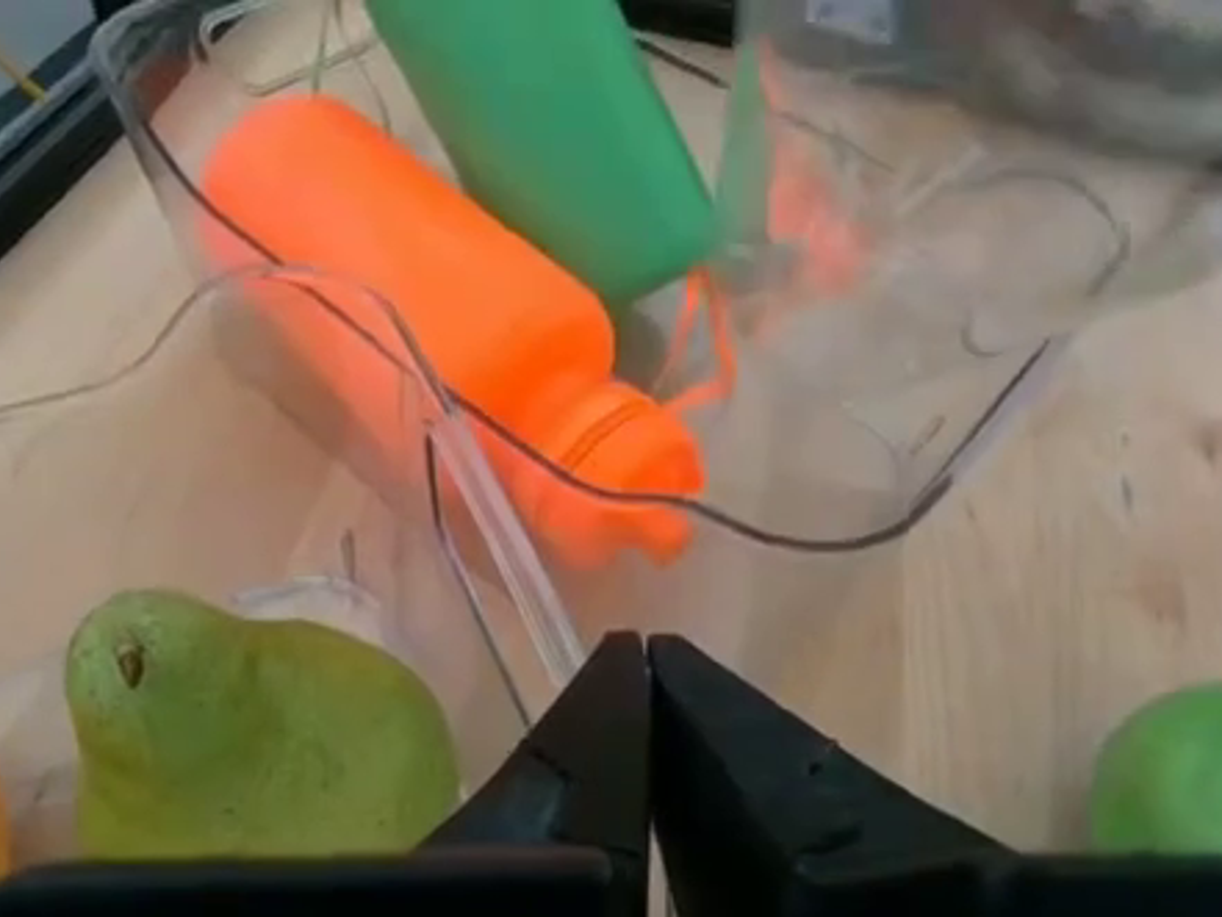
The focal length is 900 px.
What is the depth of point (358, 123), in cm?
28.7
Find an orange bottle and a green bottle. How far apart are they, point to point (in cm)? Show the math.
Orange bottle: pixel (472, 317), depth: about 24.4 cm
Green bottle: pixel (555, 126), depth: about 26.8 cm
Offset in the image plane: about 6.6 cm
Depth offset = 26.8 - 24.4 = 2.4 cm
Total distance = sqrt(offset in the image plane^2 + depth offset^2) = sqrt(6.6^2 + 2.4^2) = 7.0 cm
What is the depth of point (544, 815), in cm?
6.4
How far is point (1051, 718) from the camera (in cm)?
26.5
